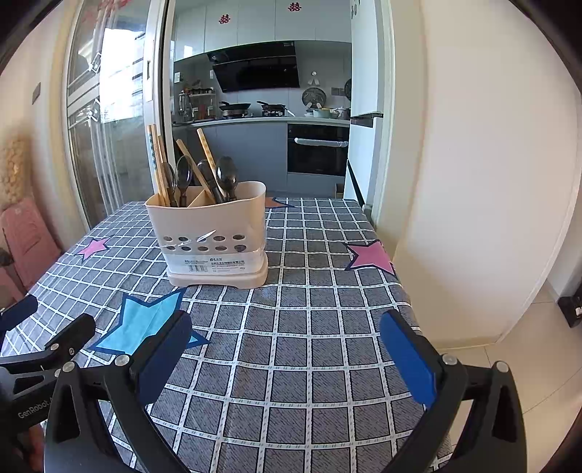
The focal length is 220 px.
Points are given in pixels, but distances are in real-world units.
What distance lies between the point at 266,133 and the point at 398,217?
1663 millimetres

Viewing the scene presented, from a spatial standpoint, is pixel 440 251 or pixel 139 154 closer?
pixel 440 251

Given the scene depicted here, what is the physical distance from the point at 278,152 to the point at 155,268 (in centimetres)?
177.2

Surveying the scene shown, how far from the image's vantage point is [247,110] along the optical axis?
194.7 centimetres

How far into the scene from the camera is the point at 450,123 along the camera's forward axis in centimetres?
32.2

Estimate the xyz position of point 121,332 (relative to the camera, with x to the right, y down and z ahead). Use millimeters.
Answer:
(-216, 111, 223)

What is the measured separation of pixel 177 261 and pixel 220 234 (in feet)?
0.276

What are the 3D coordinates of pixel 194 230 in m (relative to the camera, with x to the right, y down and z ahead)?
(-0.109, -0.022, 0.256)

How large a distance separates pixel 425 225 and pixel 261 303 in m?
0.427

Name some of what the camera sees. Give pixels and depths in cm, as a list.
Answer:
- table (319, 291): 30.3 cm
- cream utensil holder (210, 233): 25.9 cm

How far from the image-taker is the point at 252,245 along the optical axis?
0.278 m

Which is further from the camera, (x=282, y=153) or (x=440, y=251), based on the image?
(x=282, y=153)

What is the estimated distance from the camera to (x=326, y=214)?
0.519 meters

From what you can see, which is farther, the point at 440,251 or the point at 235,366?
the point at 440,251

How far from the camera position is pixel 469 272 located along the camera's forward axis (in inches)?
19.13

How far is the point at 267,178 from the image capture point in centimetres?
201.9

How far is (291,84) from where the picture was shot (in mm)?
1870

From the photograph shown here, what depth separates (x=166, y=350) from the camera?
7.6 centimetres
